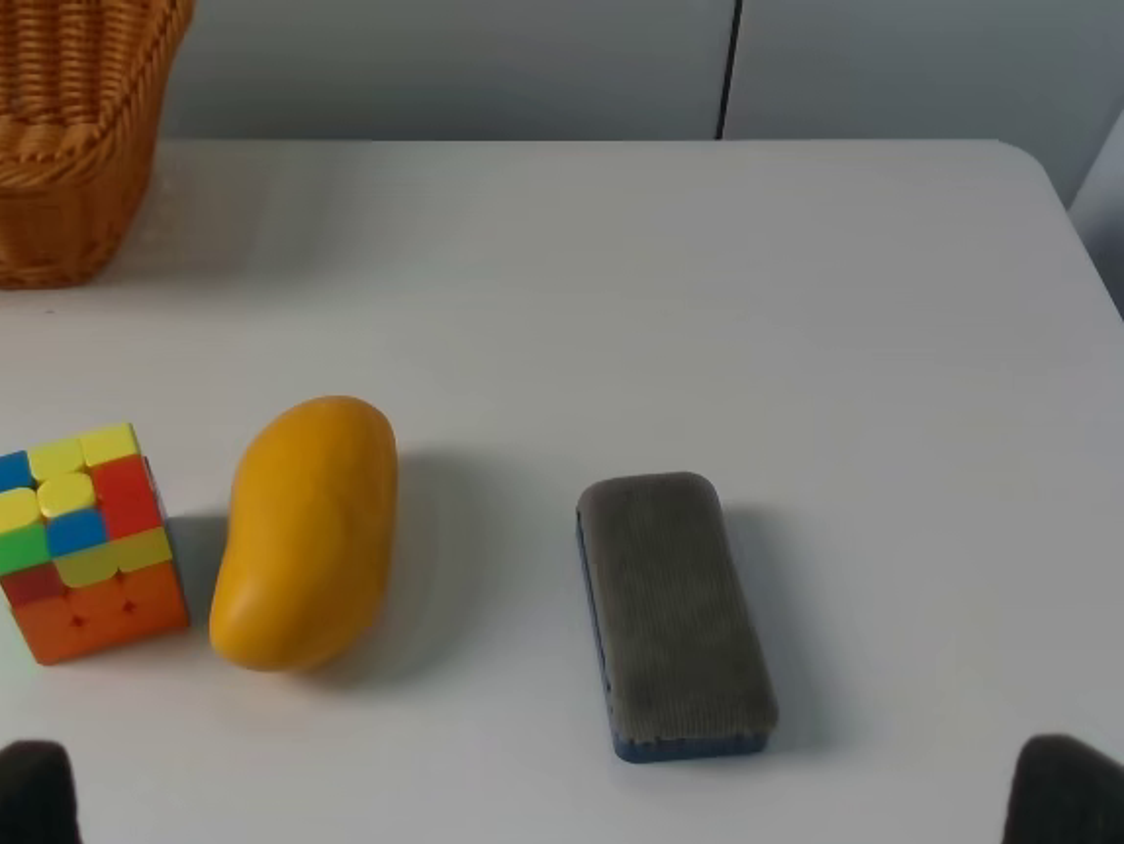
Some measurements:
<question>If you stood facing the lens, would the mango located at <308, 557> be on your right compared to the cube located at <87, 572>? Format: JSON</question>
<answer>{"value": "no"}</answer>
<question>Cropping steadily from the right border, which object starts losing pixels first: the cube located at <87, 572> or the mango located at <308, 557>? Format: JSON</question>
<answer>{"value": "the mango"}</answer>
